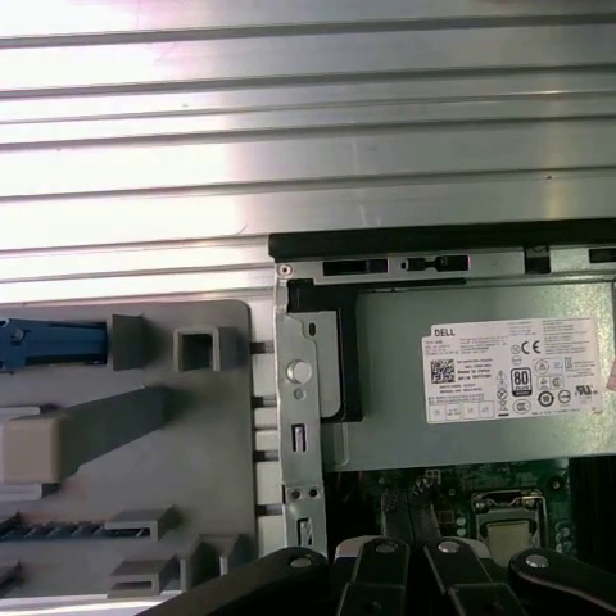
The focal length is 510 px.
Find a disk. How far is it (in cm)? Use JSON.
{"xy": [37, 344], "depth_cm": 26.1}
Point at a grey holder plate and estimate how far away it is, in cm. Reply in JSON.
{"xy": [109, 515], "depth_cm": 36.2}
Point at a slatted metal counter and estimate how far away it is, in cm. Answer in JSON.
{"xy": [353, 128], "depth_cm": 38.1}
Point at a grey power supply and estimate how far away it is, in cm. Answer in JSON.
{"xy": [480, 386], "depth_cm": 21.9}
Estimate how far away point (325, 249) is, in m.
0.21
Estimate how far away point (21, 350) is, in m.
0.25
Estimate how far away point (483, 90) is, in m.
0.38
